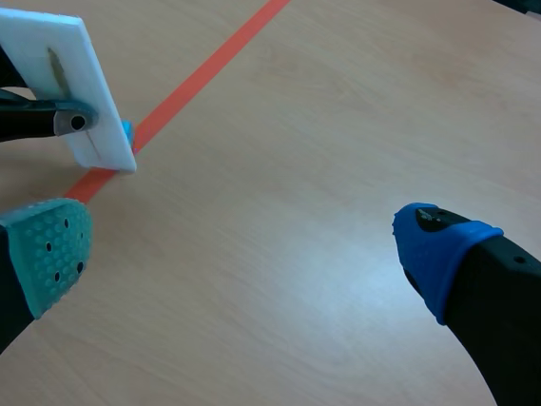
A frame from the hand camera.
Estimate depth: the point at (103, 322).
It's 10.5 inches away.
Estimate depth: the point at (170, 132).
It's 13.8 inches away.
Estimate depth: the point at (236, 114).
It's 14.5 inches away.
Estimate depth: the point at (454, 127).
It's 15.3 inches away.
